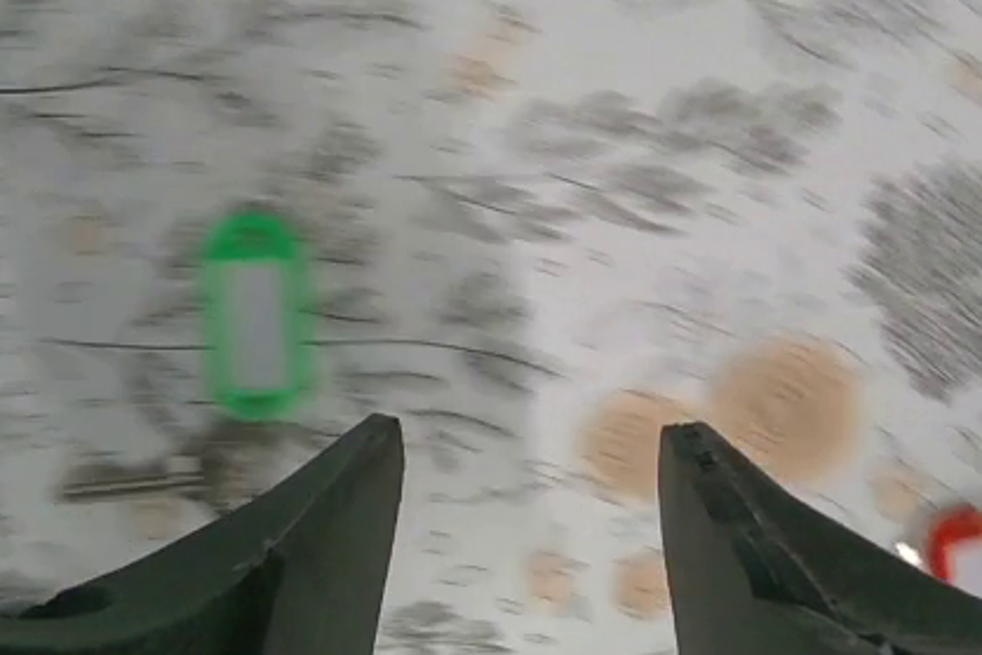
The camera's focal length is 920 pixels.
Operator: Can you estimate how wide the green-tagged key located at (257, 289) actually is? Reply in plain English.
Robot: The green-tagged key located at (257, 289): about 2.3cm.
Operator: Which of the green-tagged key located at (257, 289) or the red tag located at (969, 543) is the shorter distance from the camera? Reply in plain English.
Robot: That would be the green-tagged key.
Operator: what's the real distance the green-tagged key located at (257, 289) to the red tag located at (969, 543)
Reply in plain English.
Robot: They're about 20.3cm apart.
